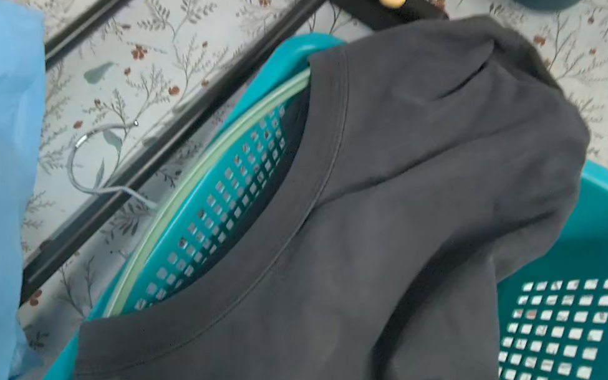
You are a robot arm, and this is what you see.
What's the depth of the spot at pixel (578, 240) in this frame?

29.3 centimetres

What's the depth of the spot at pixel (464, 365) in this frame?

22.7 centimetres

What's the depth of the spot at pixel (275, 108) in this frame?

27.3 centimetres

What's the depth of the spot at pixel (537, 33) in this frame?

42.0 centimetres

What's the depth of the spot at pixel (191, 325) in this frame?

22.6 centimetres

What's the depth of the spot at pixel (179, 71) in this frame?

40.5 centimetres

